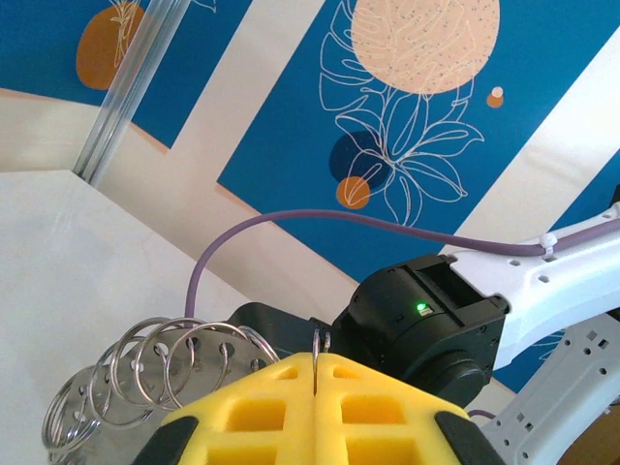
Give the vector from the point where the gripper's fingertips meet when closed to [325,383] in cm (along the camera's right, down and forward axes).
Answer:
(0.1, -0.5, -1.9)

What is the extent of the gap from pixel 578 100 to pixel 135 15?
2.466ft

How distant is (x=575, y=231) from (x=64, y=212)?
0.652 m

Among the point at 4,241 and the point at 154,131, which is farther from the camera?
the point at 154,131

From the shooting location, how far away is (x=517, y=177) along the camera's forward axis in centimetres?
64.6

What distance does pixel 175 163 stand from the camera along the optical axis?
740 millimetres

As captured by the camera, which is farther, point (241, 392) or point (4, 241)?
point (4, 241)

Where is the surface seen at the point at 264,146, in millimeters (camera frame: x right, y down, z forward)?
(-85, -158, 707)

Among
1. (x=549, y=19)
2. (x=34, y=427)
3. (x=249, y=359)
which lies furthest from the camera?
(x=549, y=19)

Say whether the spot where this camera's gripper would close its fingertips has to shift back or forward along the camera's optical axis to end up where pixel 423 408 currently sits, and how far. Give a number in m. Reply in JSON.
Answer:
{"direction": "back", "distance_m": 0.028}

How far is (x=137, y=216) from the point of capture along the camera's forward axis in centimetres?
77.2

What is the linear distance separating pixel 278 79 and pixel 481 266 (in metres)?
0.555

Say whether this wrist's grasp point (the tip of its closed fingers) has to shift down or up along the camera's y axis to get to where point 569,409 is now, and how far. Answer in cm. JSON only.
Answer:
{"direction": "down", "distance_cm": 12.7}

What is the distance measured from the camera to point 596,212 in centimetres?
63.6

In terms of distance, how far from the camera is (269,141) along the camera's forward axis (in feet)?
2.309

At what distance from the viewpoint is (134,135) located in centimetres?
74.4

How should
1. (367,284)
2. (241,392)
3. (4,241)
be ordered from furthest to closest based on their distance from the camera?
(4,241) > (367,284) > (241,392)

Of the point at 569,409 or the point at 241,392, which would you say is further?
the point at 569,409

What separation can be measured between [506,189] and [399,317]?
0.536 m

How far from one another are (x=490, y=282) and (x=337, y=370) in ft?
0.582

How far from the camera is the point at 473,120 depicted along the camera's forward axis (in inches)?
25.29

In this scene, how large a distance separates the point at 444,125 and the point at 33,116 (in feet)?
2.179

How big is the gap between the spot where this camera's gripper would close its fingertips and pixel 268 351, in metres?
0.074

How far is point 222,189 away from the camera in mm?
734

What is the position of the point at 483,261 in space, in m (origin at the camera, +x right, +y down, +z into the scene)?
(0.112, 0.019, 0.246)

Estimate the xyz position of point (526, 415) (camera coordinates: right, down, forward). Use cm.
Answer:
(21.4, 18.2, 37.4)

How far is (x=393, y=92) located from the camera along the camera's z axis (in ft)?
2.149
